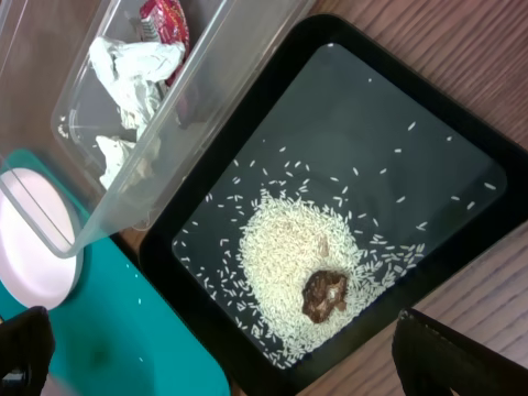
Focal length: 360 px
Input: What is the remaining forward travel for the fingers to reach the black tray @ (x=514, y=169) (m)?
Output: The black tray @ (x=514, y=169): 0.145 metres.
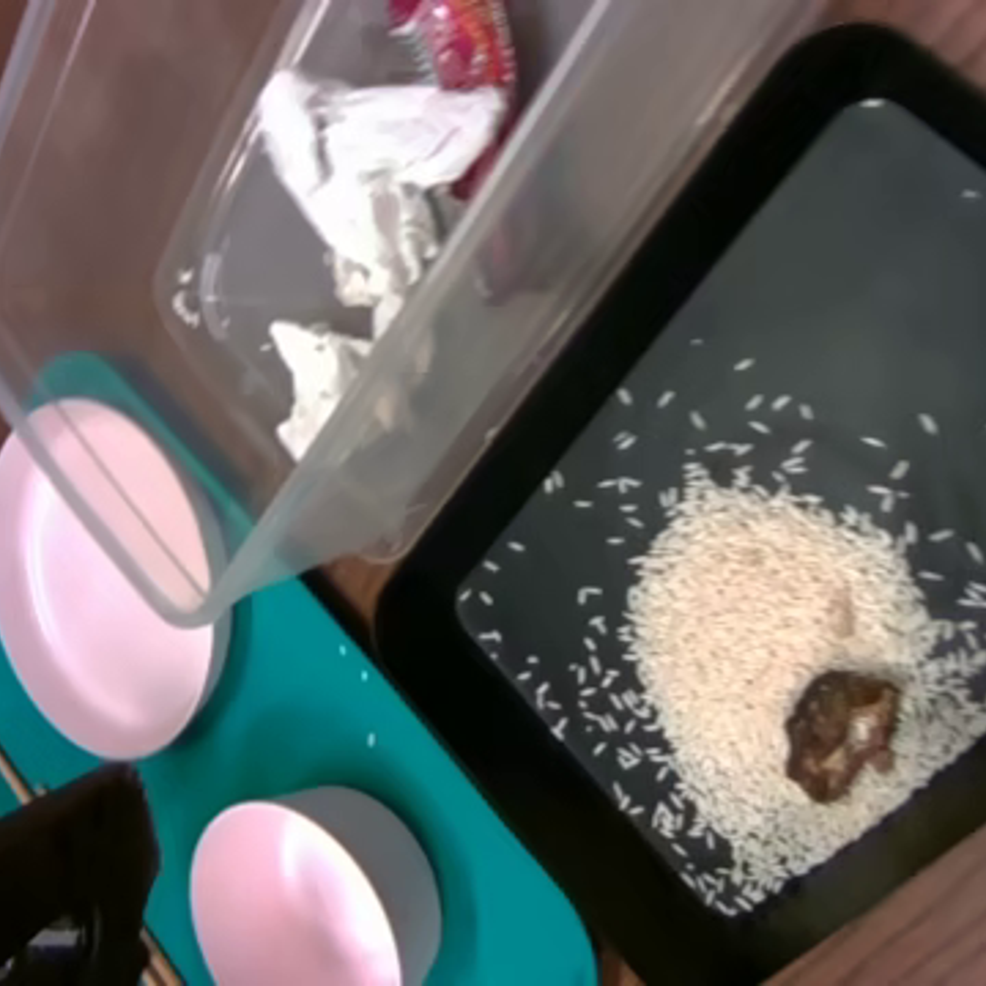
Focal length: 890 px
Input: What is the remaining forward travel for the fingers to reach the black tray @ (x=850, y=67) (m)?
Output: The black tray @ (x=850, y=67): 0.223 metres.
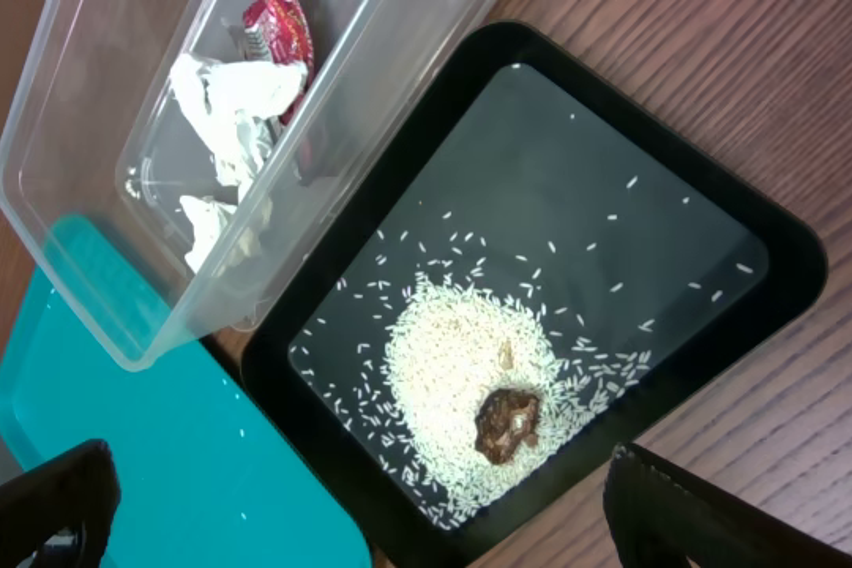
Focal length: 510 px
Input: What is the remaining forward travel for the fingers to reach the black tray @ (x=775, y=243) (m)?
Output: The black tray @ (x=775, y=243): 0.146 metres.
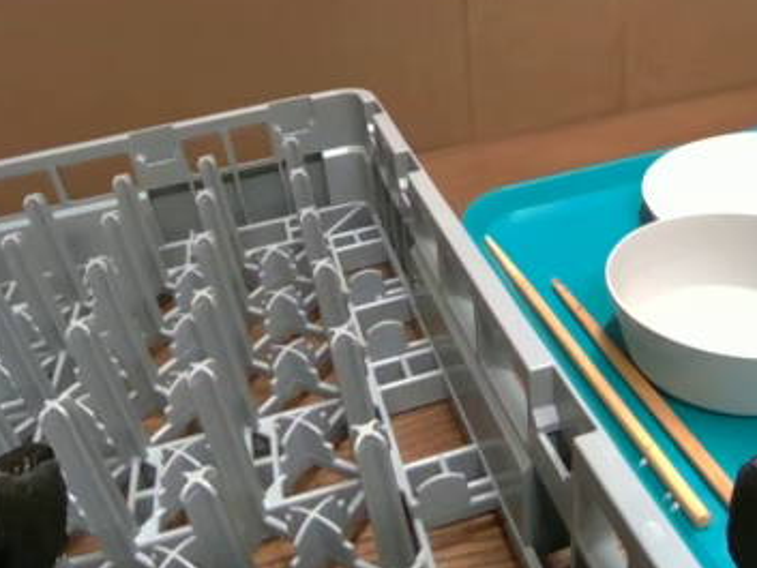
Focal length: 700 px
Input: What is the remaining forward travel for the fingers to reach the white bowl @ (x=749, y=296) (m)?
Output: The white bowl @ (x=749, y=296): 0.245 metres.
